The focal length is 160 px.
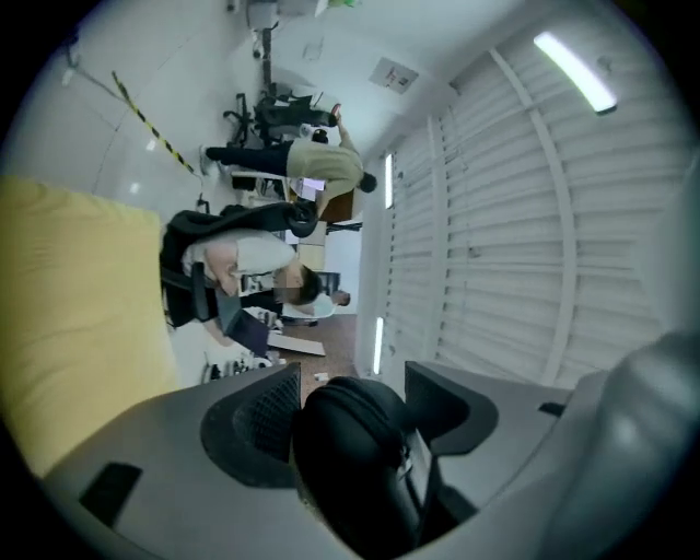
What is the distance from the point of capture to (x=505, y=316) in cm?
131.9

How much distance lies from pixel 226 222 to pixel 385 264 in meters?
3.35

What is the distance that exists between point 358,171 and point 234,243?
119.3cm

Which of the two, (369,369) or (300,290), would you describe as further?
(369,369)

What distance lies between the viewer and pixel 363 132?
2.80m

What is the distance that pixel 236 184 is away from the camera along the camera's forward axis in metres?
1.76

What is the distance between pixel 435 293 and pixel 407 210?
183.4 centimetres

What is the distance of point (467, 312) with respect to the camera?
1785mm

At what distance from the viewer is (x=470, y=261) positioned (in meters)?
1.78

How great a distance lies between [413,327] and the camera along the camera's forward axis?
2.75m

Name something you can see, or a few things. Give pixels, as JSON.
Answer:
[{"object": "case", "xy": [356, 464]}]

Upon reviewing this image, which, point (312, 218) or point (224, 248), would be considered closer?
point (224, 248)

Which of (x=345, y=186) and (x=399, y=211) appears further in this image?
(x=399, y=211)

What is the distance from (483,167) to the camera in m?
1.48

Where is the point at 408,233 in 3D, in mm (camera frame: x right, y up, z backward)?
(1062, 946, -3047)

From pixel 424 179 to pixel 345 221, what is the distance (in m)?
3.83

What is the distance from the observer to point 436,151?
2036 mm

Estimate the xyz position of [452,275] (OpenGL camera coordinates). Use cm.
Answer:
(133.8, 9.7, -205.2)
